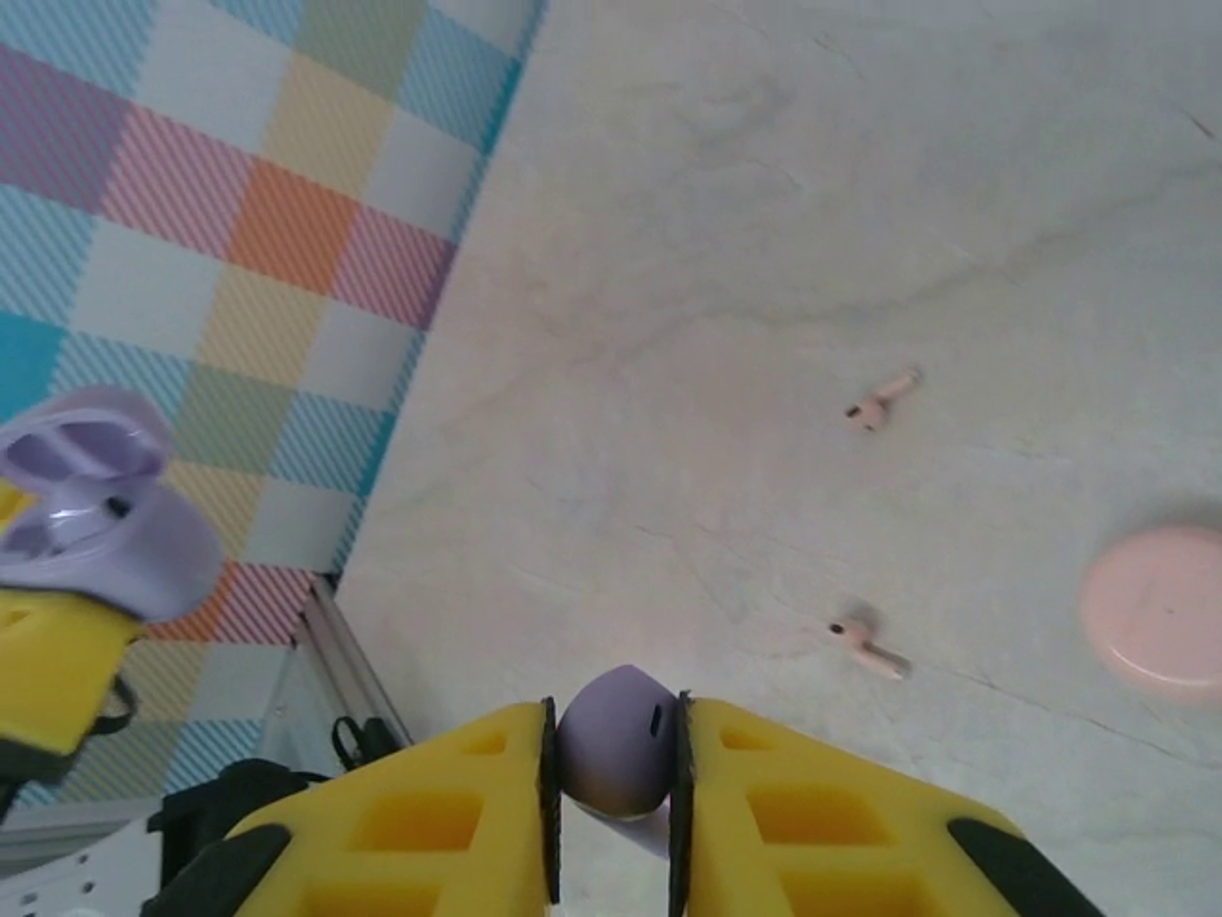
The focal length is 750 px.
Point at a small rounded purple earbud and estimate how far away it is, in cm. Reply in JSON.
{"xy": [615, 757], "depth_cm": 8.0}
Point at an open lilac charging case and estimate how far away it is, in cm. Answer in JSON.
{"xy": [98, 501], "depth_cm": 14.7}
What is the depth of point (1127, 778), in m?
0.219
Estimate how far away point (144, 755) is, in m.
0.706
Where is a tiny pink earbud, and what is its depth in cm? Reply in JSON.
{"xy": [860, 646], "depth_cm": 28.6}
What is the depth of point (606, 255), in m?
0.480
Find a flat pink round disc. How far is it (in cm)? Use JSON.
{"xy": [1158, 612], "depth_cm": 20.6}
